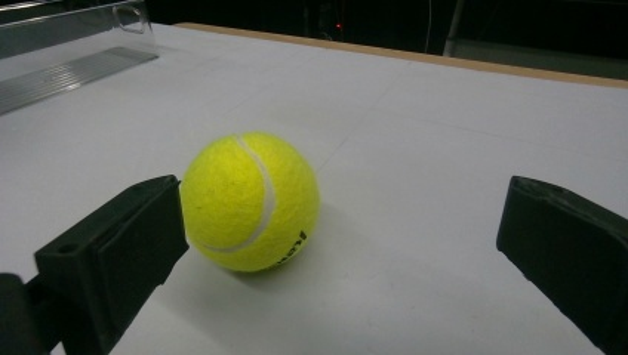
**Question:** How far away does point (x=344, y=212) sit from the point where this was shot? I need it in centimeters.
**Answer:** 19.8 cm

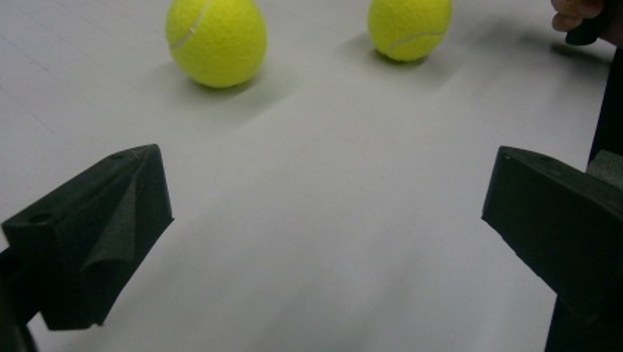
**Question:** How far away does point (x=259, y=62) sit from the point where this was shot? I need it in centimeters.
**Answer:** 22.4 cm

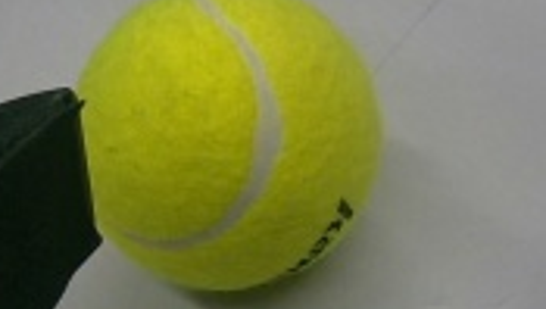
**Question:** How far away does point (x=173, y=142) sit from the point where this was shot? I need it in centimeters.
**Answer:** 12.3 cm

